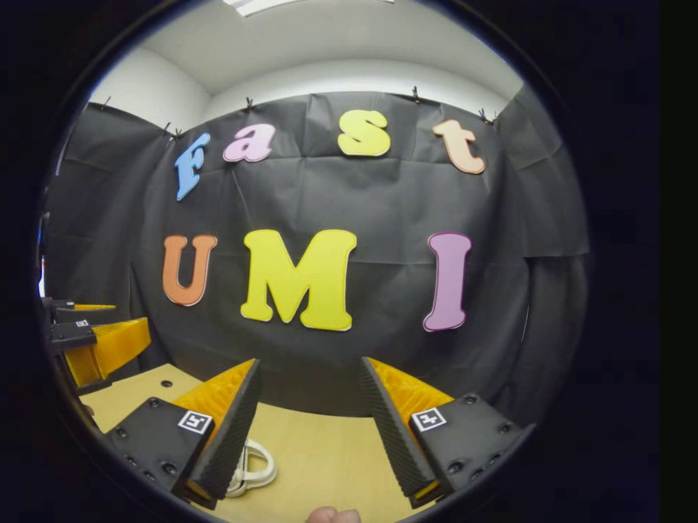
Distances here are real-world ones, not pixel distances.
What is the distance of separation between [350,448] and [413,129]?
4.118 ft

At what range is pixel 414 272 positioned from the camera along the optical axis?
701 millimetres

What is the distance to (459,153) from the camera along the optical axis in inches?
30.30

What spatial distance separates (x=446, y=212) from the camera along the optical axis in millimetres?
731

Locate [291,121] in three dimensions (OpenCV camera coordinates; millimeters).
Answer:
(-199, -658, 805)

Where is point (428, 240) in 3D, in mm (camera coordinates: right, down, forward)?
(249, -77, 717)

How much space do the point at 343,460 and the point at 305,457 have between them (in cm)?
11.0

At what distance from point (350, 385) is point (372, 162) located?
0.846m

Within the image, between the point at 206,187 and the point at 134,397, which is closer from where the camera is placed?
the point at 134,397

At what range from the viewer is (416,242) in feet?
2.352

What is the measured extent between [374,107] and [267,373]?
1.229 m

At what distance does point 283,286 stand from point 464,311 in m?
0.590

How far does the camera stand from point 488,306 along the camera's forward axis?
708mm

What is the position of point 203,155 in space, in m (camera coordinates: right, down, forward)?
(-0.637, -0.587, 0.861)

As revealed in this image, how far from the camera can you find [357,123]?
781 mm

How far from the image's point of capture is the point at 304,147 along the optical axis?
2.583ft

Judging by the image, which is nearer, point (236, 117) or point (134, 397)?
point (134, 397)

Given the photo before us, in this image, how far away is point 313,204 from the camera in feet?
2.493

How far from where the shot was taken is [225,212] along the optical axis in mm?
813

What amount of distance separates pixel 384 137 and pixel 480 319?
0.786 m
